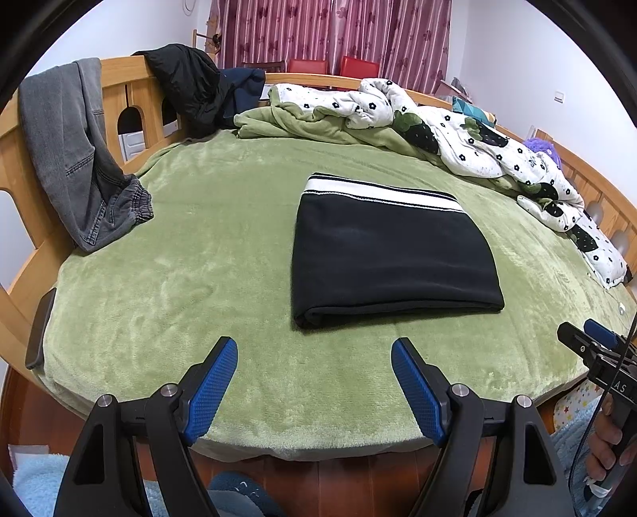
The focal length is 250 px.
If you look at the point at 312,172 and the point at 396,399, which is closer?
the point at 396,399

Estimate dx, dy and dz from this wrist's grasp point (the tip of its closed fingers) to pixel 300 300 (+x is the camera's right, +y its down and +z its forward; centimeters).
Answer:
(-1.5, -0.9, 12.6)

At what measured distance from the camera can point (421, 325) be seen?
0.278m

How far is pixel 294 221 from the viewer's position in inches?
15.95

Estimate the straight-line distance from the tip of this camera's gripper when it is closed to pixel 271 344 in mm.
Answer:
129

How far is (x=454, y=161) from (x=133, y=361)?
981 mm

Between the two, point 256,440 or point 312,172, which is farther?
point 312,172

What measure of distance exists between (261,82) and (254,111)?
0.248 metres

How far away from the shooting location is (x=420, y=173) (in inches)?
25.97

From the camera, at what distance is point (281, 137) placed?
0.780 metres

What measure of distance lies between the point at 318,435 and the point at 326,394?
0.136ft

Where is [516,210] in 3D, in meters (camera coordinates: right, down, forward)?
(0.724, -0.232, 0.629)

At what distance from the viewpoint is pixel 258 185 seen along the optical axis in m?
0.498

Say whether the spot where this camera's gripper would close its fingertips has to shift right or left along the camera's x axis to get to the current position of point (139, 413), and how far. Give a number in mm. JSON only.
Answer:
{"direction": "left", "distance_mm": 61}

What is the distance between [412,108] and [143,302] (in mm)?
974

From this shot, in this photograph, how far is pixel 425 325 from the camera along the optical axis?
278mm

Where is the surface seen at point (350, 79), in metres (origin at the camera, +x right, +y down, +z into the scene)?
(0.164, -0.884, 0.832)

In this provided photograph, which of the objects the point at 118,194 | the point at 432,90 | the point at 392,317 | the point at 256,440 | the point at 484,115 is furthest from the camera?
the point at 432,90

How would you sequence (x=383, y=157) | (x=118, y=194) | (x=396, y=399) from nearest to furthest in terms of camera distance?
1. (x=396, y=399)
2. (x=118, y=194)
3. (x=383, y=157)

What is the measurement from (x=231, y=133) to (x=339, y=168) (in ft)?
1.771

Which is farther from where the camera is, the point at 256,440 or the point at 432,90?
the point at 432,90

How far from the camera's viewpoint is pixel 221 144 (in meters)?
0.712

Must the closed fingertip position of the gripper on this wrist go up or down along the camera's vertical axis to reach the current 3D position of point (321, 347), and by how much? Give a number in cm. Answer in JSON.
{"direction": "down", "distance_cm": 4.0}

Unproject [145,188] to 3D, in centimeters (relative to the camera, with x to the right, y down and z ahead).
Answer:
(-42.4, -22.1, 48.1)

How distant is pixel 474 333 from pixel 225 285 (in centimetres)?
33.5

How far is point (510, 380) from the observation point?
0.223 metres

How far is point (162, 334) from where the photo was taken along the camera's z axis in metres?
0.233
